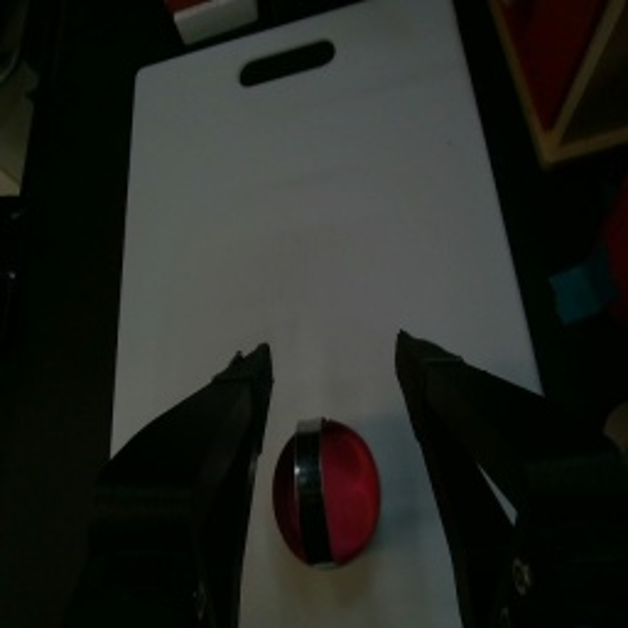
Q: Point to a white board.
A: (295, 222)
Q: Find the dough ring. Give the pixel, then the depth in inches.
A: I don't see the dough ring anywhere in the frame.
